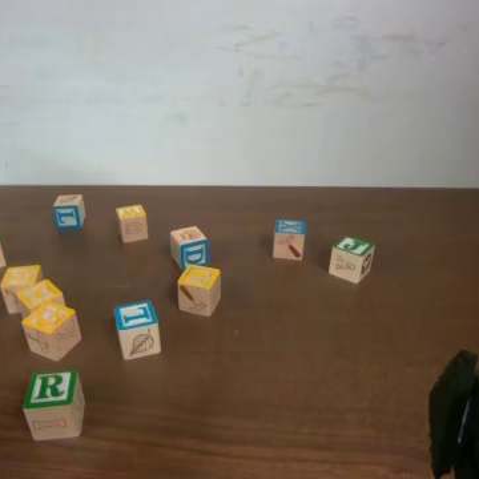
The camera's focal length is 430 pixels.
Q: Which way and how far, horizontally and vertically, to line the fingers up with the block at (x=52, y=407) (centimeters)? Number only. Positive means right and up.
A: [-8.4, -13.5]
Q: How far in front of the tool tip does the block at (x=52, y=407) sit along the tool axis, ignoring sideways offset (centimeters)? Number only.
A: 12.7
